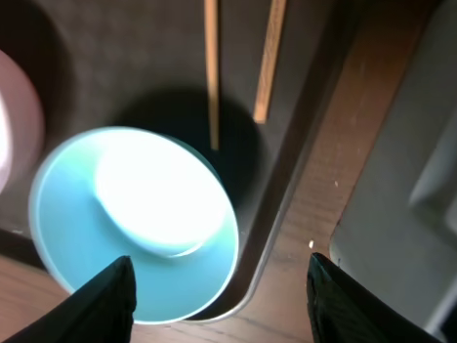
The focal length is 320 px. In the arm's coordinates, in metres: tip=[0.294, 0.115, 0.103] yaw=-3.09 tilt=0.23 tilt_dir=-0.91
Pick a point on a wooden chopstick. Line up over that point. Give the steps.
Wooden chopstick: at (264, 75)
Where the gripper would land: (239, 179)
Gap right in the image ≈ 0.013 m
Gap up in the image ≈ 0.064 m
Image right, in the arm's axes = (cos(yaw), sin(yaw)) = (cos(-3.09), sin(-3.09)) = (-0.999, -0.052)
Image up, in the arm's axes = (-sin(yaw), cos(yaw)) = (0.052, -0.999)
Move = gap right × image right + gap up × image up = 0.013 × (-0.999, -0.052) + 0.064 × (0.052, -0.999) = (-0.010, -0.065) m
New position = tip + move = (0.294, 0.115) + (-0.010, -0.065) = (0.284, 0.050) m
Distance to move = √((-0.010)² + (-0.065)²) = 0.066 m
Already lined up (within 0.02 m)? 0.066 ≥ 0.02, so no
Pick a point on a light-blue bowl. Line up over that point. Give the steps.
Light-blue bowl: at (79, 240)
Where the gripper would land: (239, 179)
Gap right in the image ≈ -0.102 m
Gap up in the image ≈ -0.041 m
Image right, in the arm's axes = (cos(yaw), sin(yaw)) = (cos(-3.09), sin(-3.09)) = (-0.999, -0.052)
Image up, in the arm's axes = (-sin(yaw), cos(yaw)) = (0.052, -0.999)
Move = gap right × image right + gap up × image up = -0.102 × (-0.999, -0.052) + (-0.041) × (0.052, -0.999) = (0.100, 0.046) m
New position = tip + move = (0.294, 0.115) + (0.100, 0.046) = (0.394, 0.161) m
Distance to move = √(0.100² + 0.046²) = 0.110 m
Already lined up (within 0.02 m)? 0.110 ≥ 0.02, so no
